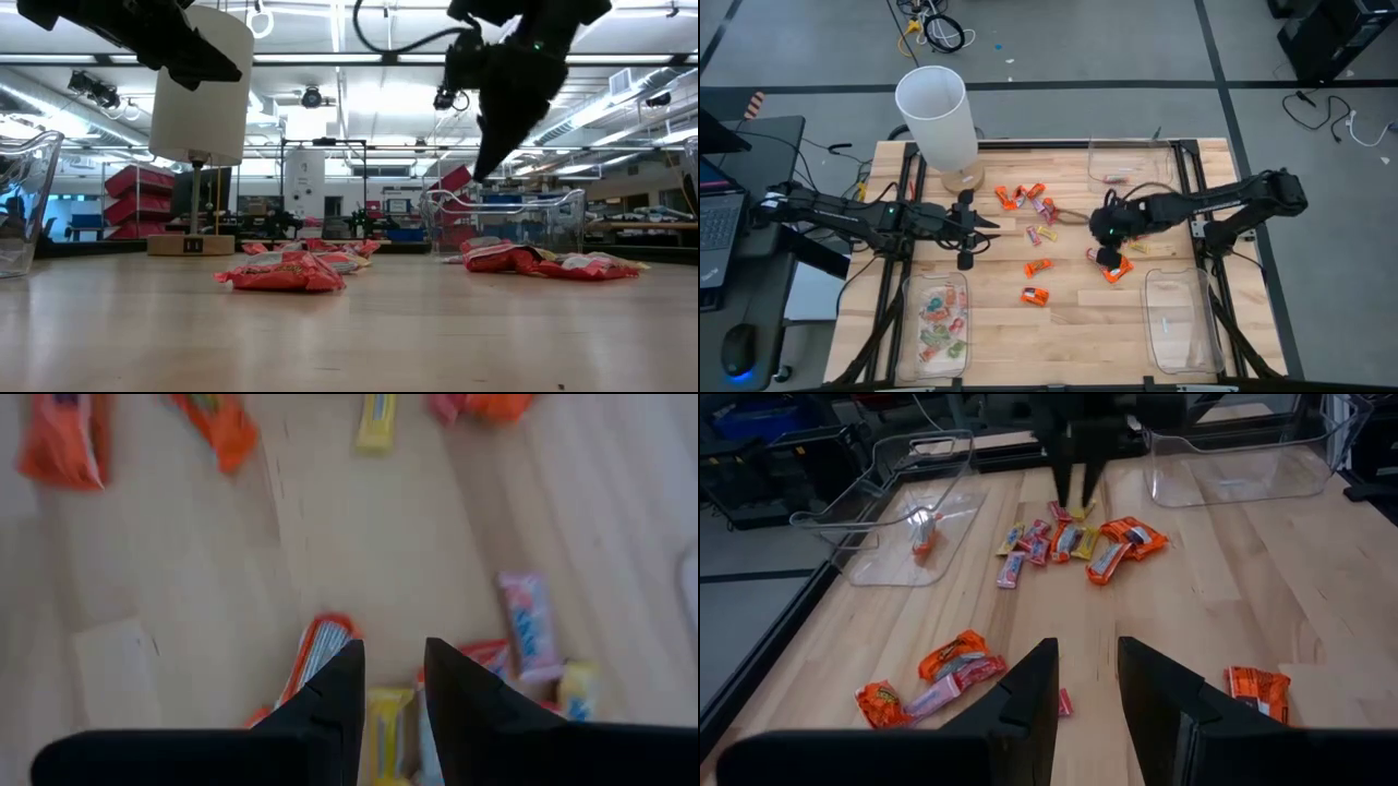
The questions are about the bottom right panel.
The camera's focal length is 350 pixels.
Between the spot at column 958, row 411 and the spot at column 1019, row 546, the more distant from the lens is the spot at column 958, row 411.
The range from the camera to the sweets seen at column 1076, row 541 is 18.1 inches.
In this image, the depth of the spot at column 961, row 671 is roughly 13.2 inches.
From the look of it, the spot at column 763, row 481 is 88.1 inches from the camera.
From the viewpoint of this photo, the spot at column 1137, row 631 is 14.1 inches away.
In camera coordinates, the spot at column 773, row 464 has a depth of 85.2 inches.
From where the picture was taken, the spot at column 1211, row 432 is about 23.8 inches away.
A string stretched from the spot at column 763, row 481 to the sweets seen at column 1076, row 541 would measure 104.8 inches.
